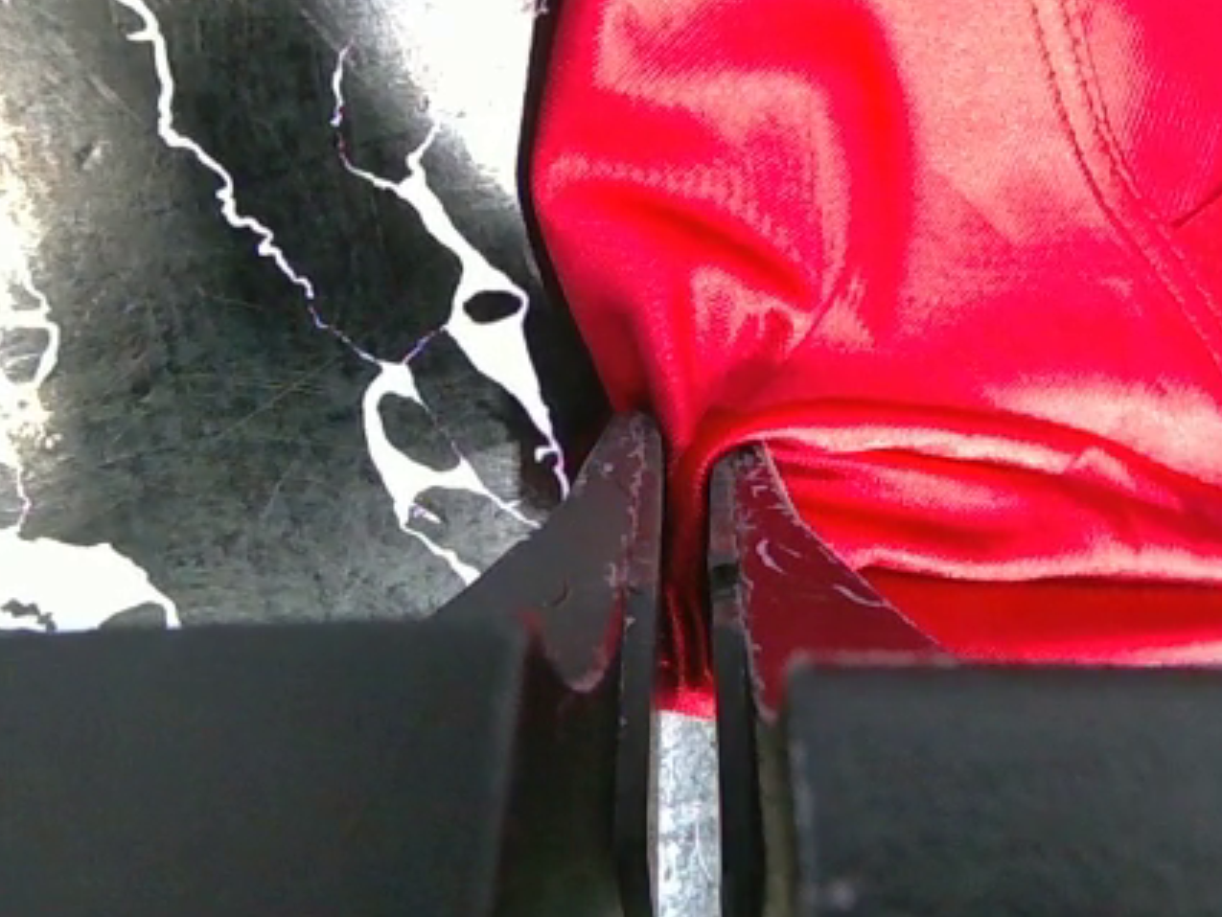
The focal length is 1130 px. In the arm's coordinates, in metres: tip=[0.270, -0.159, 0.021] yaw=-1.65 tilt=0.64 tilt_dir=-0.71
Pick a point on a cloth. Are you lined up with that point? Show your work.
Cloth: pixel (1082, 133)
Where the gripper would land if lowered vertically: (697, 446)
Error right in the picture ≈ 0.066 m
Error up in the picture ≈ 0.035 m
Picture right, in the arm's axes = (cos(yaw), sin(yaw)) = (cos(-1.65), sin(-1.65)) = (-0.079, -0.997)
Picture up, in the arm's axes = (-sin(yaw), cos(yaw)) = (0.997, -0.079)
Move = error right × picture right + error up × picture up = 0.066 × (-0.079, -0.997) + 0.035 × (0.997, -0.079) = (0.030, -0.069) m
New position = tip + move = (0.270, -0.159) + (0.030, -0.069) = (0.300, -0.228) m
Distance to move = √(0.030² + (-0.069)²) = 0.075 m
Lined up (within 0.02 m)? 0.075 ≥ 0.02, so no
